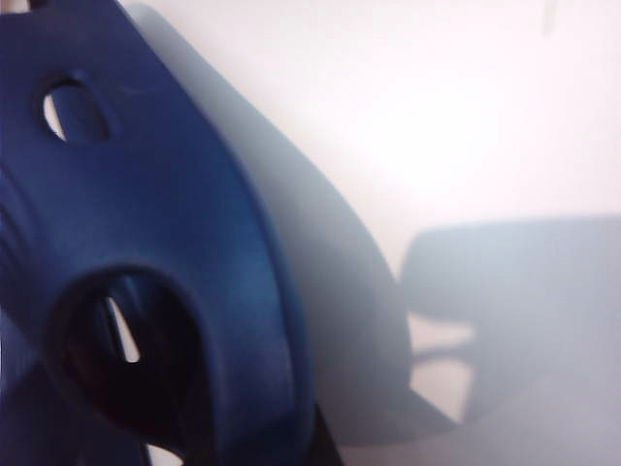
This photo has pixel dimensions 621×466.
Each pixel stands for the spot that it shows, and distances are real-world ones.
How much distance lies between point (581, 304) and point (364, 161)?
0.075m

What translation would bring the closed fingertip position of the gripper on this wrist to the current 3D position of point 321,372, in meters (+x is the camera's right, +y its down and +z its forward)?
(0.011, 0.011, 0.056)

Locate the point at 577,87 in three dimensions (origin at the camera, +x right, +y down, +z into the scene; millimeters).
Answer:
(63, -35, 107)

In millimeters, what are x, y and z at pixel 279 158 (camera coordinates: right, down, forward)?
(-14, -29, 174)

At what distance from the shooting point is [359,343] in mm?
143

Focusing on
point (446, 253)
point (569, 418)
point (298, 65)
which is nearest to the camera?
point (569, 418)

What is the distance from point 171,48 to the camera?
0.233 metres

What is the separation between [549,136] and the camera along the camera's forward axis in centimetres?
11.0

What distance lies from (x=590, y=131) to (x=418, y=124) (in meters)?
0.046

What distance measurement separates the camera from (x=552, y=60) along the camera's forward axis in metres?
0.111

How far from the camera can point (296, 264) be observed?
163 millimetres

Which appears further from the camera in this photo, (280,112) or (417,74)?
(280,112)

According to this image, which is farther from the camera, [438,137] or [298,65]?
[298,65]

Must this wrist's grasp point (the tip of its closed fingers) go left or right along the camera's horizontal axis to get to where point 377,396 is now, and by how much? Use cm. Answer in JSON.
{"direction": "right", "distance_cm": 2.8}

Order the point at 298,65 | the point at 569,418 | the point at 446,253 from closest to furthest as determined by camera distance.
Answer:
the point at 569,418
the point at 446,253
the point at 298,65

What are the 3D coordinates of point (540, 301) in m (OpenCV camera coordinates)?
(0.055, 0.017, 0.109)

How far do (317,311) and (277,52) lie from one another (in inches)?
4.11

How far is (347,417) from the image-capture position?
0.469 ft

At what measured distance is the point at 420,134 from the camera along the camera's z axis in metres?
0.134

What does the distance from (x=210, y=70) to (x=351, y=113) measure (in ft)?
0.299

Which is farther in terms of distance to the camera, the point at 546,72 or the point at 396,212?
the point at 396,212

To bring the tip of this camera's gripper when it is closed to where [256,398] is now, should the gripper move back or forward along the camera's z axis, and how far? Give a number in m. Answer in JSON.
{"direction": "back", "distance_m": 0.020}

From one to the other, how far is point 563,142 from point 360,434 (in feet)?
0.336

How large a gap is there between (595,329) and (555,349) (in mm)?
10

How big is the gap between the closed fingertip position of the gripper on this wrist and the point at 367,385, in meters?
0.052

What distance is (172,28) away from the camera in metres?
0.233

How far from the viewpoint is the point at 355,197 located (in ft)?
0.486
